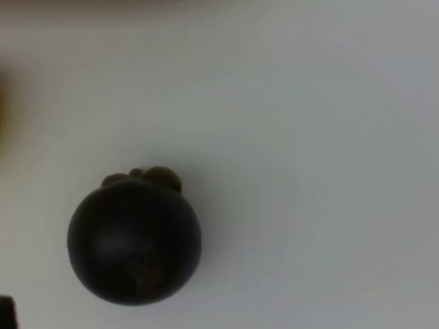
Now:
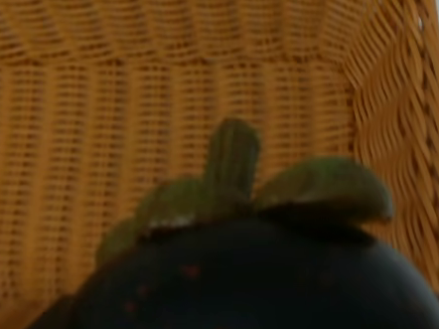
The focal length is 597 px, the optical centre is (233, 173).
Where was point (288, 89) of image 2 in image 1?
out of view
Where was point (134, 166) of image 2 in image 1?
out of view
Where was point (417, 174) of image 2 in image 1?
out of view
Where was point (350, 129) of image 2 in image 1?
out of view
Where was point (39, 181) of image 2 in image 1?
out of view
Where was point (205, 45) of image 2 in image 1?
out of view
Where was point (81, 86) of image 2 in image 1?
out of view
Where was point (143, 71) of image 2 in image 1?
out of view
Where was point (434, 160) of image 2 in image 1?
out of view
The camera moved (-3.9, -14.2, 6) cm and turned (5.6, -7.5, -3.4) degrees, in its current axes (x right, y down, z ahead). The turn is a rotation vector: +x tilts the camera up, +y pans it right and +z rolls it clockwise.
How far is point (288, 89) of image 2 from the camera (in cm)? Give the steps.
In image 1: out of view, so can't triangulate
Depth by eye ≈ 31.2 cm
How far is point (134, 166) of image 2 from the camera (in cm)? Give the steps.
In image 1: out of view, so can't triangulate
Depth by eye ≈ 30.9 cm
